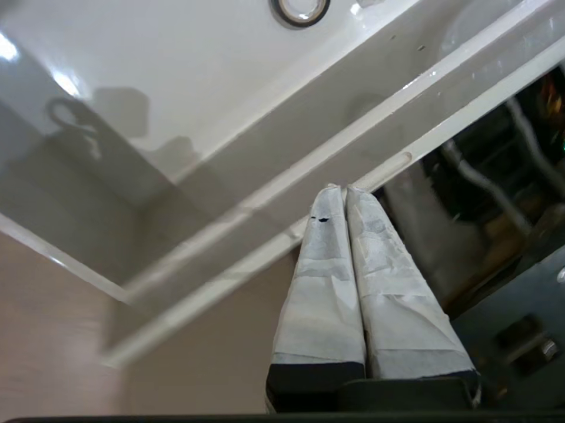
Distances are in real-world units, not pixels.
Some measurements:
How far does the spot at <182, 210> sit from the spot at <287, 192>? around 185 mm
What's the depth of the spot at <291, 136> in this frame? around 489 mm
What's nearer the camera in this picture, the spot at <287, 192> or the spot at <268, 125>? the spot at <287, 192>
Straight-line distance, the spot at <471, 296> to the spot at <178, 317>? around 323 mm
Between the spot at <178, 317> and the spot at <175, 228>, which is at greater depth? the spot at <175, 228>
